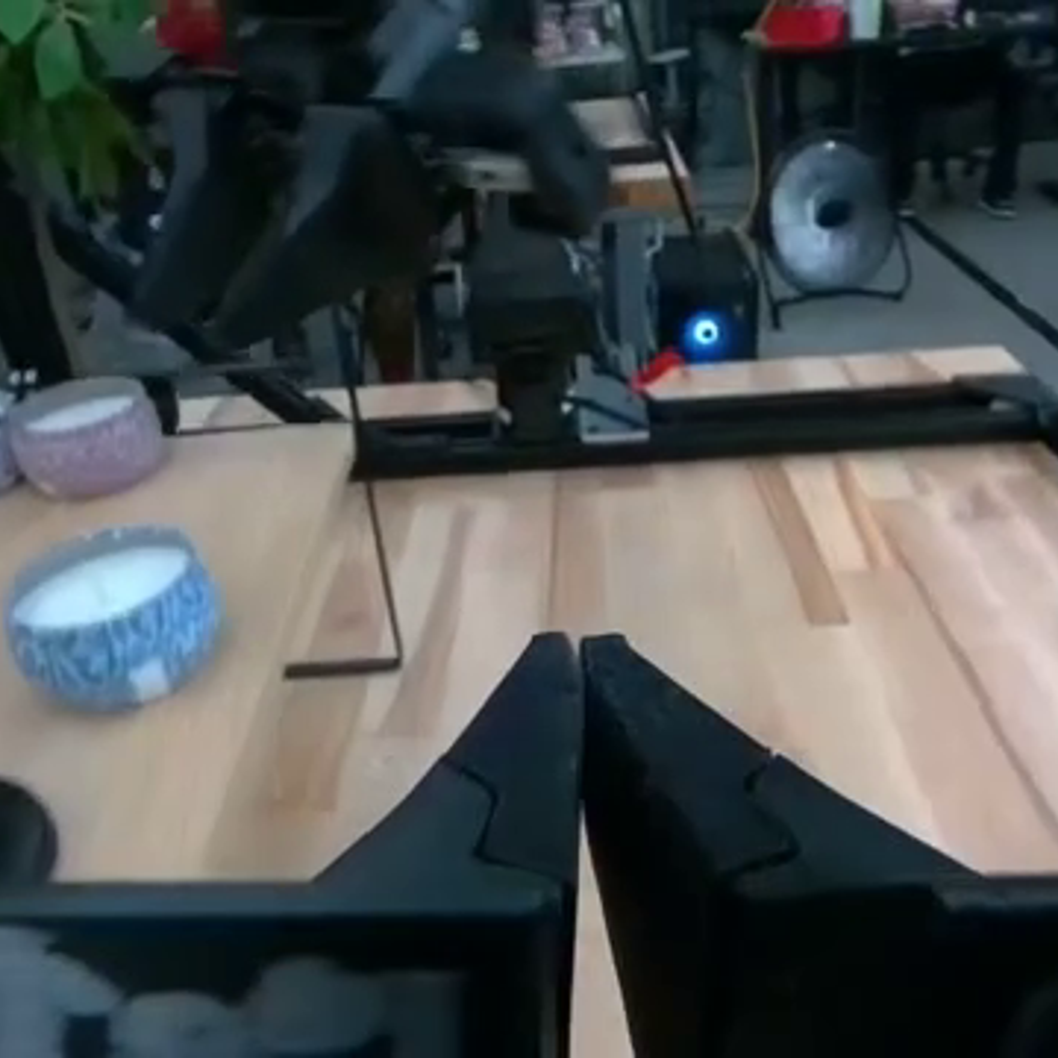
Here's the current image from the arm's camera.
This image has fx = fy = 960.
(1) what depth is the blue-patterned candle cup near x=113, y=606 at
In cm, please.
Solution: The camera is 27.8 cm from the blue-patterned candle cup near x=113, y=606.
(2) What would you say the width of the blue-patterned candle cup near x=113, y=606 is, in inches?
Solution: Approximately 2.3 in.
